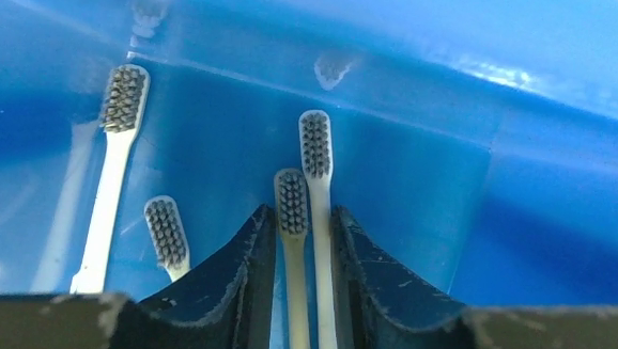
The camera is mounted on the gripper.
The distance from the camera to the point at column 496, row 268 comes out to 14.9 centimetres.
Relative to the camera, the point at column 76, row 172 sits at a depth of 14.7 centimetres.
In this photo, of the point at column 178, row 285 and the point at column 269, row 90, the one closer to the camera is the point at column 178, row 285.
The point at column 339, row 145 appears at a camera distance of 15.5 centimetres.
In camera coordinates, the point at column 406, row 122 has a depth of 15.6 centimetres.
